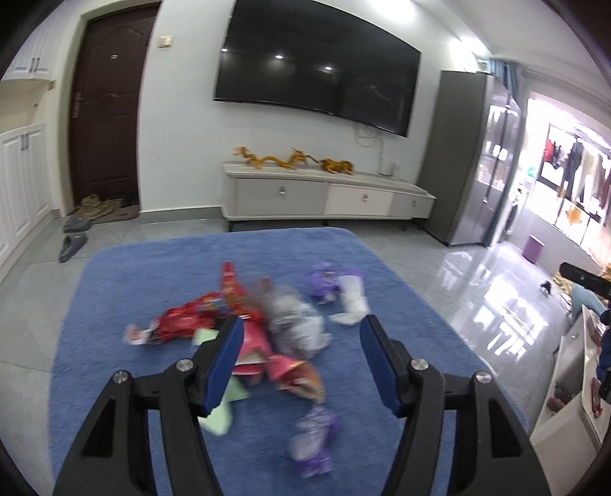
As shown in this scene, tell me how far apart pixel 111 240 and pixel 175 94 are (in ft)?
3.278

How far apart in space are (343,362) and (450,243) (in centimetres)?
207.7

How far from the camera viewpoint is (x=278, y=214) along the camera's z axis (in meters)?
1.432

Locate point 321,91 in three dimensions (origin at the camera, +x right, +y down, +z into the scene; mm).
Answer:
(126, -1100, 1275)

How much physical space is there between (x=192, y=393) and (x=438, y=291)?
1476 mm

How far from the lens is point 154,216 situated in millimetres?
1377

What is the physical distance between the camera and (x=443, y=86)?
1.508 m

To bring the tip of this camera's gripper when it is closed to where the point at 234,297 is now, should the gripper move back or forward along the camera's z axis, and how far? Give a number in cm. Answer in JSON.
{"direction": "forward", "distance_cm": 11.7}

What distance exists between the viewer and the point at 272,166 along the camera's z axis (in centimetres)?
139.2

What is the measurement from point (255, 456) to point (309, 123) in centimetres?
170.6

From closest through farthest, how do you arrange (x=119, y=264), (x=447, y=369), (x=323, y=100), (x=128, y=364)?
(x=128, y=364), (x=447, y=369), (x=119, y=264), (x=323, y=100)

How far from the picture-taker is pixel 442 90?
1535mm

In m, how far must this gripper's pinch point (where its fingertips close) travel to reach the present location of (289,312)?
0.133

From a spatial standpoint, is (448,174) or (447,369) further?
(448,174)

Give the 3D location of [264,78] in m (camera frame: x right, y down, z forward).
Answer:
(-0.231, -1.076, 1.104)

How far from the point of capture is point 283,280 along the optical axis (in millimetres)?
368

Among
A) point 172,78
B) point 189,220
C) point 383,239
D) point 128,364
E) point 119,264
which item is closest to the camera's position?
point 128,364

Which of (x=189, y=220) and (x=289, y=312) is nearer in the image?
(x=289, y=312)

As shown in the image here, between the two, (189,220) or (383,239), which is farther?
(383,239)

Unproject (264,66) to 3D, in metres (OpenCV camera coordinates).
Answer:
(-0.230, -1.144, 1.056)

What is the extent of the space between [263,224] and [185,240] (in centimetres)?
114.8

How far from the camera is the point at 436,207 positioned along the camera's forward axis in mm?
1929

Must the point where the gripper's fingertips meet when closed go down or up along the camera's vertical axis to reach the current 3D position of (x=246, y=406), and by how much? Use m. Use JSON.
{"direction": "down", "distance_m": 0.111}

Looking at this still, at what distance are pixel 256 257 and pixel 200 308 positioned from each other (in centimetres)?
17.2

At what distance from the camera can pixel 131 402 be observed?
51 millimetres

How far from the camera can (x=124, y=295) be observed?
0.269 meters

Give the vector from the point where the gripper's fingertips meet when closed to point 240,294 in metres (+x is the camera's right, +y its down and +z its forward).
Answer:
(-0.068, 0.007, 0.121)
